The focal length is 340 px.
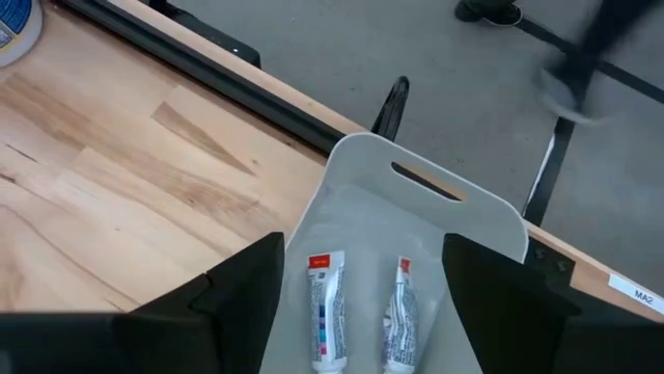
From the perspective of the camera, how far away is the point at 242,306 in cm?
6.9

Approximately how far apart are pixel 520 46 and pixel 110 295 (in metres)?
1.79

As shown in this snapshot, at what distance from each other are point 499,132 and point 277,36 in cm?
99.1

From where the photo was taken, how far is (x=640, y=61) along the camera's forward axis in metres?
1.58

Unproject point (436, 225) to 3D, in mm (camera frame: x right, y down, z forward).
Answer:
(90, 32, 289)

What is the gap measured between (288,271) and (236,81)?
170 millimetres

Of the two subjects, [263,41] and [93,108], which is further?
[263,41]

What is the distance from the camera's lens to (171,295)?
0.07 meters

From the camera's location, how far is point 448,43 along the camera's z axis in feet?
4.83

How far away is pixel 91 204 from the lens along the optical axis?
0.26m

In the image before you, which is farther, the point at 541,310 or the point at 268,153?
the point at 268,153

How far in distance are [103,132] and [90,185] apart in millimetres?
47

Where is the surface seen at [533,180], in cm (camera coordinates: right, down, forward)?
(80.4, -3.4, 133.0)

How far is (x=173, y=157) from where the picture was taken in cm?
28.3

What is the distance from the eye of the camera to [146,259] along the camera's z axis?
256mm

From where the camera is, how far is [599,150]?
1407mm

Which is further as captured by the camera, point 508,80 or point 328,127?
point 508,80
